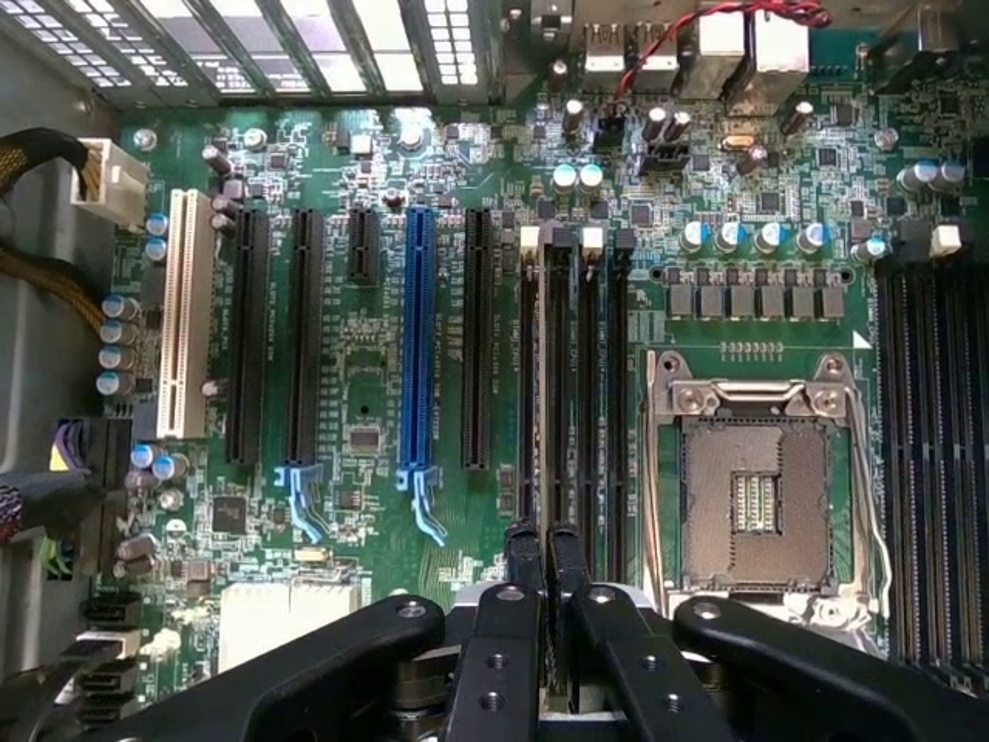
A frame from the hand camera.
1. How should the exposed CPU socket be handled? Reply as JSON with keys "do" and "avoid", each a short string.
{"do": "Keep the gripper clear of the contact area and touch only the metal frame or levers if needed", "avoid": "Touching, pressing or dropping anything onto the contacts"}
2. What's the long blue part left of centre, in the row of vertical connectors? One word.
Slot
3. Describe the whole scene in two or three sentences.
The camera looks down into an open computer chassis with a green circuit board full of connectors, capacitors and chips. A black two-jaw gripper reaches in from the bottom, with its tips over the memory slots near the middle. Cables run in along the left side, and rear ports and vented metal brackets line the top.
4. Does a 9cm opening suffice to grasp the empty processor socket @ 759,495 across its width? Answer in JSON.
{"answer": true}
5. How far does the empty processor socket @ 759,495 lie from the point of view of this shot, in centimeters? Answer in JSON.
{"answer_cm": 20}
6. Please tell me the depth of the green motherboard @ 356,418 as seen from the camera. Report lengths in centimeters. Answer in JSON.
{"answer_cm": 21}
